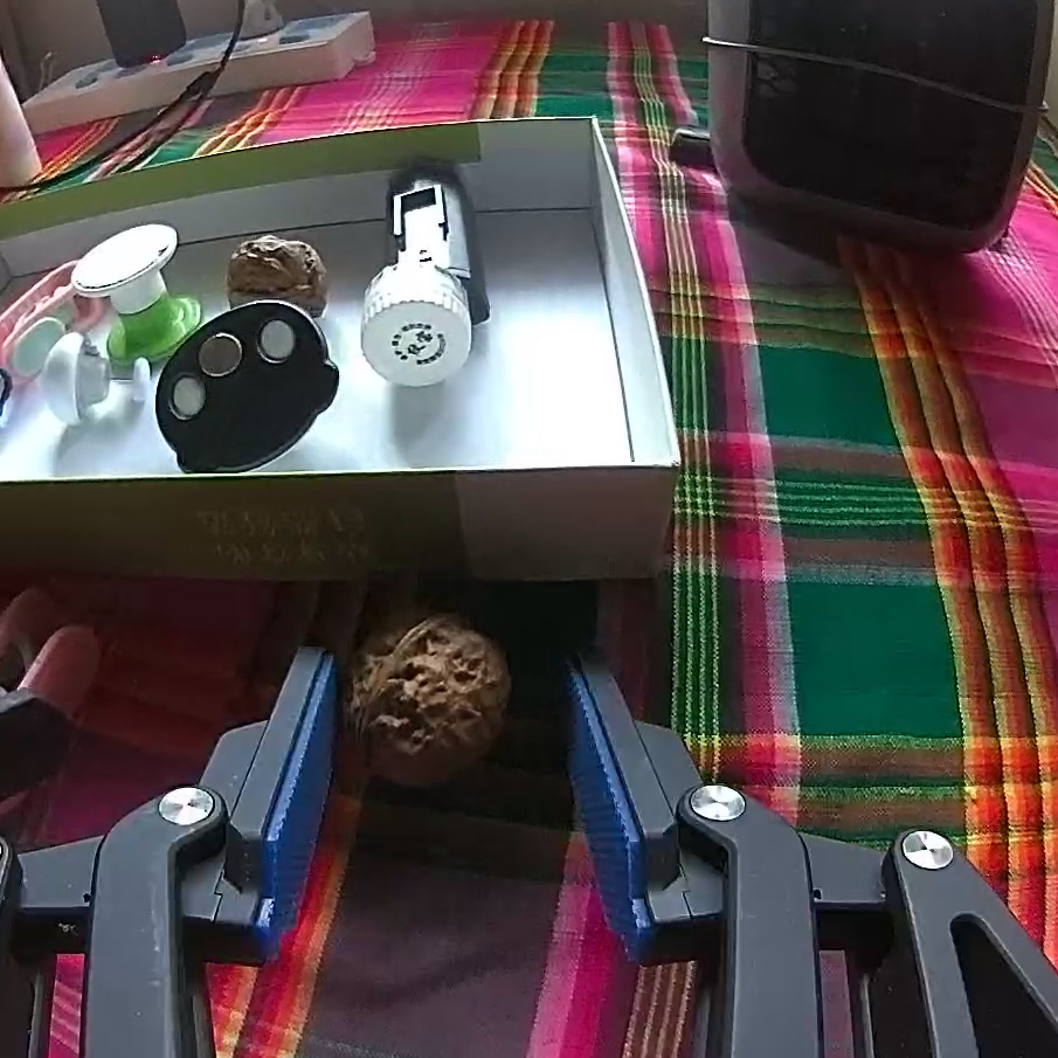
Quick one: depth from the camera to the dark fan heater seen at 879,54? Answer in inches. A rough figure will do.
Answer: 6
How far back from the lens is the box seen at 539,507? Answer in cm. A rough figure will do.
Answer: 12
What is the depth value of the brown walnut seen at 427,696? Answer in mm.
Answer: 107
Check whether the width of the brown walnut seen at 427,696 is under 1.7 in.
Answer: yep
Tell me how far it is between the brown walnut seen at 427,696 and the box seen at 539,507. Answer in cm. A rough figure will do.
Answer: 4
